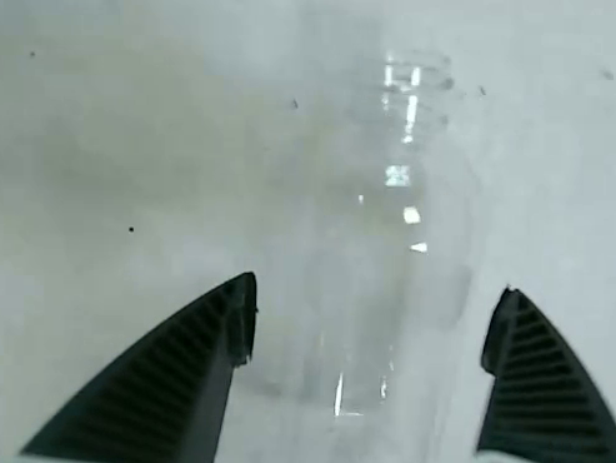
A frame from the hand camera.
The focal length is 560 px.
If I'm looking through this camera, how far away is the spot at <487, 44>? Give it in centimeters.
Its depth is about 12.9 cm.
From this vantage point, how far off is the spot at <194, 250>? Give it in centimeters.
I'd estimate 15.3 cm.
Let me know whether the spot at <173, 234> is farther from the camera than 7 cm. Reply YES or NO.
YES
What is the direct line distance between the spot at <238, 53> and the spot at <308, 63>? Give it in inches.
Just about 0.7 in.
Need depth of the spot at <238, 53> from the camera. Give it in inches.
5.2 in or so.
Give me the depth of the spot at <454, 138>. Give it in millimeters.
That's 138 mm.
